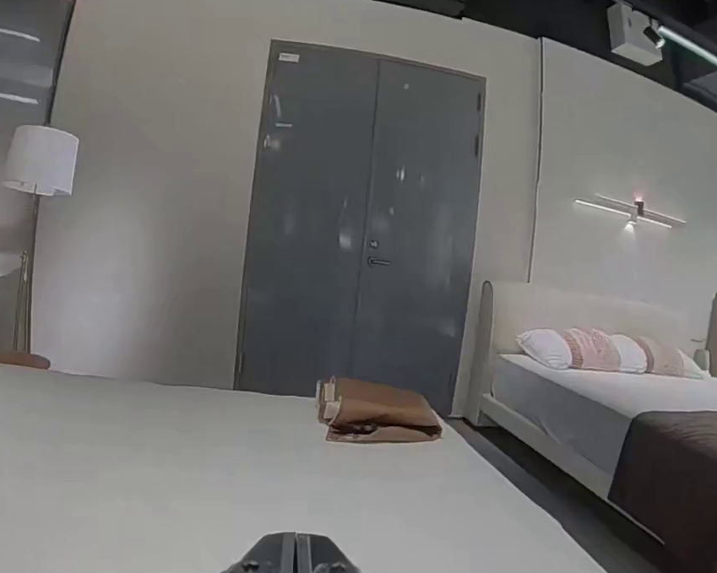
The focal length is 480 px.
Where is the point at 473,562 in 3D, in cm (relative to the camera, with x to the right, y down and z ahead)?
(16.7, 37.5, 58.1)

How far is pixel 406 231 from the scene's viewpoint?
3056 millimetres

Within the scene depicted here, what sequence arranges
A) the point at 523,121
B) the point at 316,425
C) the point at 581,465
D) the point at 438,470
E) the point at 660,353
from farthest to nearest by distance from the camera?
the point at 523,121 > the point at 660,353 > the point at 581,465 > the point at 316,425 > the point at 438,470

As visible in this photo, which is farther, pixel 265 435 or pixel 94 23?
pixel 94 23

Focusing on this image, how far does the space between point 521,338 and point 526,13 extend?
2435 mm

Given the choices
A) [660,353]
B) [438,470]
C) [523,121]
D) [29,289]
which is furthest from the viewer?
[523,121]

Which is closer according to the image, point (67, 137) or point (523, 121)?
point (67, 137)

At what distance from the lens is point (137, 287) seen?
2727mm

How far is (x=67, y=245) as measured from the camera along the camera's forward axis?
103.12 inches

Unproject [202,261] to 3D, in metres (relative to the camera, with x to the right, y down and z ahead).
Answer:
(-0.942, -0.163, 2.811)

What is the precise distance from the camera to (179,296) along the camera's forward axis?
9.151 ft

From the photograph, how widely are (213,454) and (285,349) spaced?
83.18 inches

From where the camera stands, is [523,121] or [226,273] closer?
[226,273]

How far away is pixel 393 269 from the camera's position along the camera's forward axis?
3.053 m

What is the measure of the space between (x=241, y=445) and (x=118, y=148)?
2473mm

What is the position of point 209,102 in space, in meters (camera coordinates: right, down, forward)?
(-0.906, -1.169, 2.784)

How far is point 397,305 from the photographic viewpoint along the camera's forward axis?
307.0 cm

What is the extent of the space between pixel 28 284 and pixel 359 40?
264.9 centimetres

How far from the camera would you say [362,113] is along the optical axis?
9.748 feet

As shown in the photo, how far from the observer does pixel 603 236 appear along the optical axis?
331.8 cm

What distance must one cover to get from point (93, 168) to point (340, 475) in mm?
2667

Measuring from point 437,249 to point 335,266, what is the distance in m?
0.671

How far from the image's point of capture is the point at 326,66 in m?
2.914
